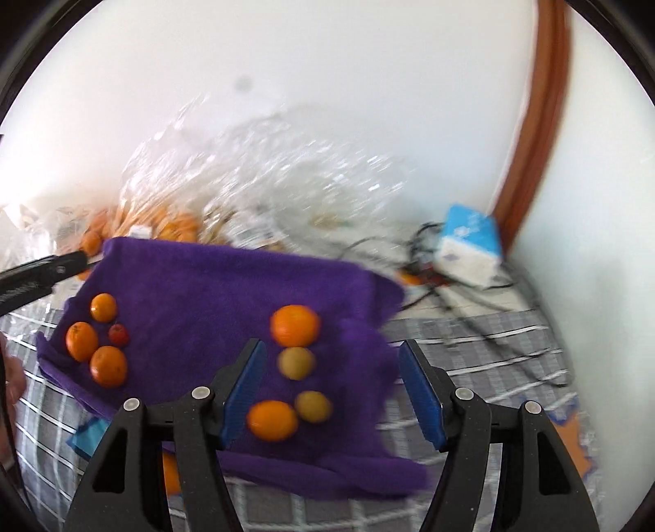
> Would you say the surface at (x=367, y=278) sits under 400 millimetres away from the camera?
Yes.
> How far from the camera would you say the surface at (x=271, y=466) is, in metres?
0.122 metres.
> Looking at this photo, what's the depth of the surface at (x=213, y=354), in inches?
8.0 inches.
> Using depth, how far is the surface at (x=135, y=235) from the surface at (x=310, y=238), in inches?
9.9 inches.
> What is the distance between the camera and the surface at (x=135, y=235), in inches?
10.7 inches.
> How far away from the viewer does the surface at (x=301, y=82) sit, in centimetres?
27.1 centimetres.
